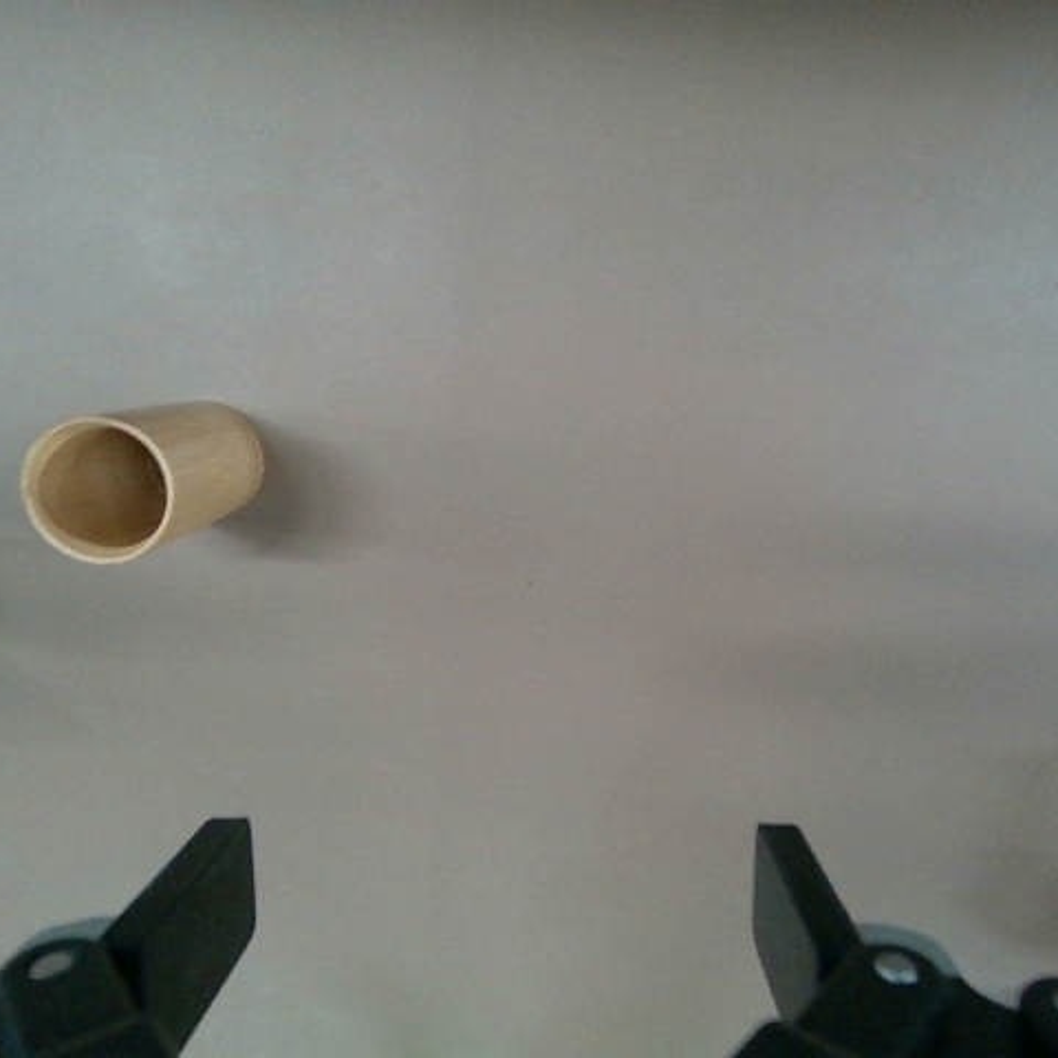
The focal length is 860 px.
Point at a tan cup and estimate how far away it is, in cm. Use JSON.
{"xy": [120, 483], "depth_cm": 52.6}
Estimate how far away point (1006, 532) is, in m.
0.56
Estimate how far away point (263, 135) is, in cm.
52.9
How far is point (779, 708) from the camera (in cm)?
59.7
